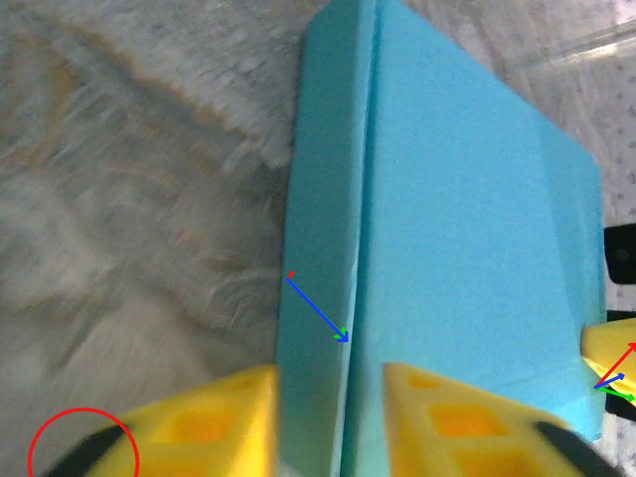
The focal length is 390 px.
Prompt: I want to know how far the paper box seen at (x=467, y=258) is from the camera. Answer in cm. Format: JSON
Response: {"answer_cm": 13.3}

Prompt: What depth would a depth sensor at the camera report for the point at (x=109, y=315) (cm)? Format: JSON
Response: {"answer_cm": 8.2}

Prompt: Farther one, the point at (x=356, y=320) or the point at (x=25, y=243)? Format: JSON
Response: {"answer": "point at (x=356, y=320)"}

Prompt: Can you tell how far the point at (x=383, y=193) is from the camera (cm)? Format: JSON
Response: {"answer_cm": 10.5}

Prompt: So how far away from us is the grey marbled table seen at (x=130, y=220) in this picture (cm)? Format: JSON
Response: {"answer_cm": 8.6}

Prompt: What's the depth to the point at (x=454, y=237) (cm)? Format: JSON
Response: {"answer_cm": 12.8}

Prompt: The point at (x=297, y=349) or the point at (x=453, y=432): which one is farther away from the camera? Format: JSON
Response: {"answer": "point at (x=297, y=349)"}

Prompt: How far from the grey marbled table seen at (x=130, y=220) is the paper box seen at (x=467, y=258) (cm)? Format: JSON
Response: {"answer_cm": 10.4}

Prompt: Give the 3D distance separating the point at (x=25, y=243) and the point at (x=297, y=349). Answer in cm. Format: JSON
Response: {"answer_cm": 6.5}

